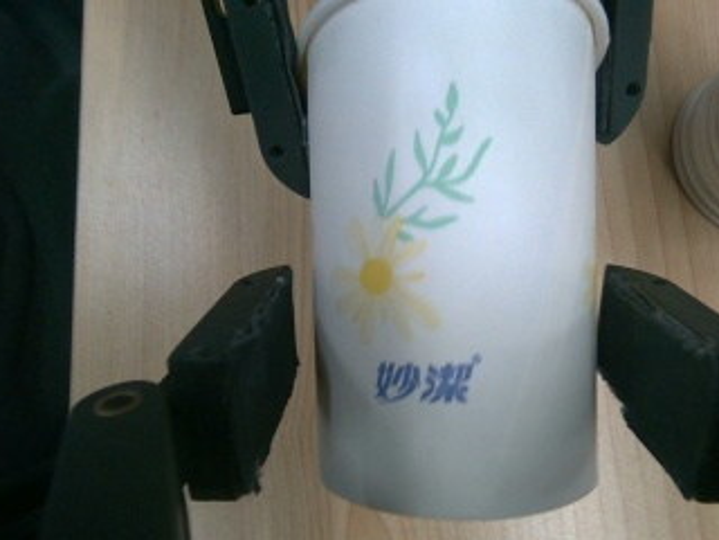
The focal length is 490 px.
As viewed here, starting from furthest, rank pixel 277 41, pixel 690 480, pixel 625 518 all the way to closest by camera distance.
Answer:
pixel 625 518
pixel 277 41
pixel 690 480

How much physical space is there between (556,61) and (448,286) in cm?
3.7

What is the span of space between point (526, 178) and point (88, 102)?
192mm

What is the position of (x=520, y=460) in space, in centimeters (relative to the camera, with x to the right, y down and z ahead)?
(2.4, 2.9, 7.2)

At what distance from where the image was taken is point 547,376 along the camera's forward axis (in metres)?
0.072

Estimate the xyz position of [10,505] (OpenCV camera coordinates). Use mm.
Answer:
(-149, 101, 222)

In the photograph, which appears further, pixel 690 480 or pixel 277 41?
pixel 277 41

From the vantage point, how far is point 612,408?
6.84 inches

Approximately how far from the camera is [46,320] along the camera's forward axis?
0.768 ft

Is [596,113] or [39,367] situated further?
[39,367]

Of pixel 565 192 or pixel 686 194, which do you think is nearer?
pixel 565 192

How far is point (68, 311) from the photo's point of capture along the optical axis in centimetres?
23.4

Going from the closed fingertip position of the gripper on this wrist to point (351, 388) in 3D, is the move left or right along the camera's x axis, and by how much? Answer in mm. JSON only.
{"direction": "left", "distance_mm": 20}

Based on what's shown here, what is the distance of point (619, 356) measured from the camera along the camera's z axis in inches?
3.13

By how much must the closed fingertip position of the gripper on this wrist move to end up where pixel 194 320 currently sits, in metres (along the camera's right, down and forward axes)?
(-0.079, 0.012, 0.074)

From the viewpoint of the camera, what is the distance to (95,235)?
0.192 metres

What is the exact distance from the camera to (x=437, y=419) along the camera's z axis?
71 millimetres

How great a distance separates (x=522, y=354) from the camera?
2.81 inches

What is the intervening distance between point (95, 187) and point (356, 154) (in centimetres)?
15.8

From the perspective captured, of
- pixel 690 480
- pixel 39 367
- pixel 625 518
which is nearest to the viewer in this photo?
pixel 690 480

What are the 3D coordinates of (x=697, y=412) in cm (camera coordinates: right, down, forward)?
(4.6, 2.0, 6.3)

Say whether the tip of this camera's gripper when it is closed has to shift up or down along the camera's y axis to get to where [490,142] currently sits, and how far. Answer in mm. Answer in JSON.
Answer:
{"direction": "up", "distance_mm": 24}

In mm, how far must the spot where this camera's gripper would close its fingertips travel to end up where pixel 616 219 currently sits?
112

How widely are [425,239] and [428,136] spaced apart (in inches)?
0.57

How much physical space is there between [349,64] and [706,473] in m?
0.078

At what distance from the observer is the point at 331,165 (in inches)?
3.05

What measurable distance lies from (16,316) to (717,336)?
0.263m
